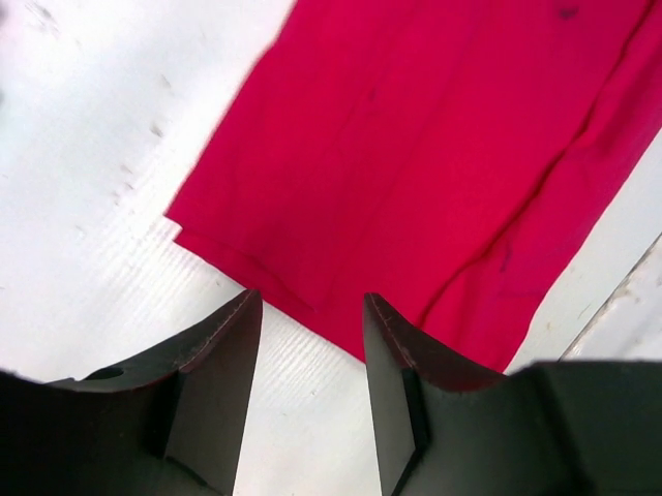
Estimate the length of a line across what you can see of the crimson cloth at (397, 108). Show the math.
Actual size ~ 25.7 cm
Opposite edges: (280, 33), (588, 231)
Apparent size = sqrt((588 - 280)**2 + (231 - 33)**2) = 366 px
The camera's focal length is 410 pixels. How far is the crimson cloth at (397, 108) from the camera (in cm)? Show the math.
Distance = focal length * actual size / apparent size = 410 * 25.7 / 366 = 28.8 cm
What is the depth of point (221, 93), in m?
0.248
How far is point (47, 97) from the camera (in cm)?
23.4
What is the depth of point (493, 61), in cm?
26.9
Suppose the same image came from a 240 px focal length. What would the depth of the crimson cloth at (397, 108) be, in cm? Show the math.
Distance = focal length * actual size / apparent size = 240 * 25.7 / 366 = 16.9 cm
